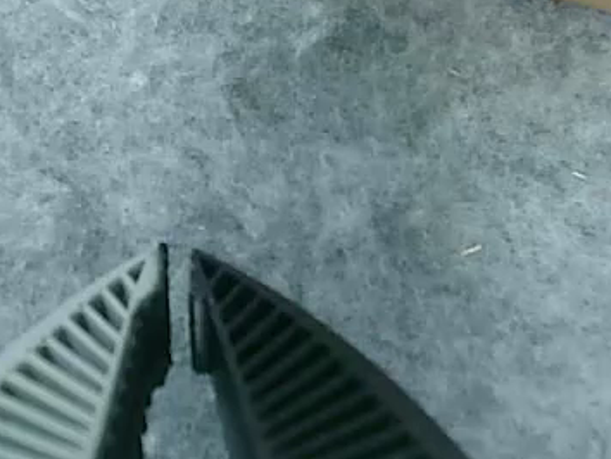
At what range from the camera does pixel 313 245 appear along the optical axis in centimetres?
17.2

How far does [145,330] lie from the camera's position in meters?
0.117

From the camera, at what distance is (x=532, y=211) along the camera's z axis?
0.183 metres

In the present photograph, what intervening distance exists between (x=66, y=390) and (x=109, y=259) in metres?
0.067

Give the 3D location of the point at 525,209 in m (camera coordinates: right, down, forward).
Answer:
(0.050, -0.005, 0.183)

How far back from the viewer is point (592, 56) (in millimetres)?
192

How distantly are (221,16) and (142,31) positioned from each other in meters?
0.018

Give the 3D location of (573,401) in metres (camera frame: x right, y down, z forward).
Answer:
(0.059, 0.037, 0.178)

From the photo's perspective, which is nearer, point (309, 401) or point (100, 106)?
point (309, 401)

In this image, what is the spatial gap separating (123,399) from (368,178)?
9.0cm

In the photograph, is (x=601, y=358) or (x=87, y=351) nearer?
(x=87, y=351)

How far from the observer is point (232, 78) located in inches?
6.83

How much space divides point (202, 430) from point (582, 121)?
0.369 ft

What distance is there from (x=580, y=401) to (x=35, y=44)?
143mm

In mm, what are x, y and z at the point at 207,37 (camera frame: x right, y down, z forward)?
(-22, -44, 174)

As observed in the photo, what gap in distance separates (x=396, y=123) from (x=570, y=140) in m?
0.042

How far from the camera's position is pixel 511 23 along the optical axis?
18.9 centimetres

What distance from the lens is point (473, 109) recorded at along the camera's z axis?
18.4cm

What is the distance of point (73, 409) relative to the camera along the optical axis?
3.74 inches

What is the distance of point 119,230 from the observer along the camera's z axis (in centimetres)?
16.4
